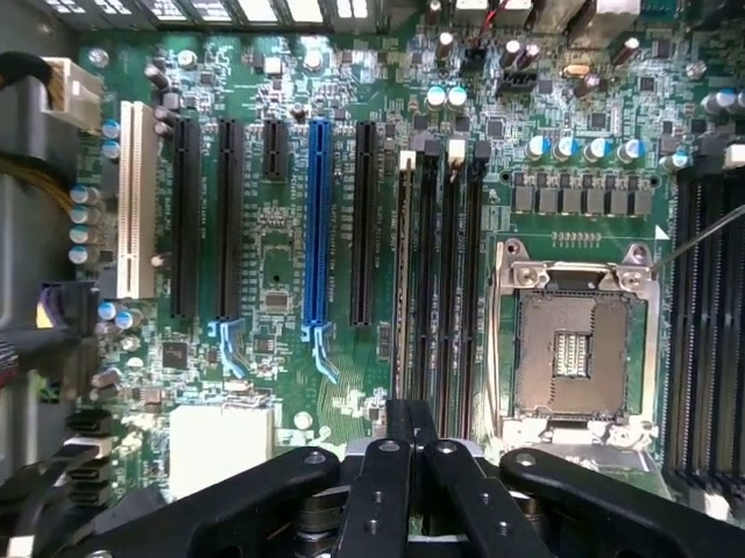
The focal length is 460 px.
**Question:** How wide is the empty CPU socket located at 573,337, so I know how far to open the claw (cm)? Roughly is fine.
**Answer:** Around 5 cm across.

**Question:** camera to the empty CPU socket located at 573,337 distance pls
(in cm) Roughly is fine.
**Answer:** Close to 21 cm.

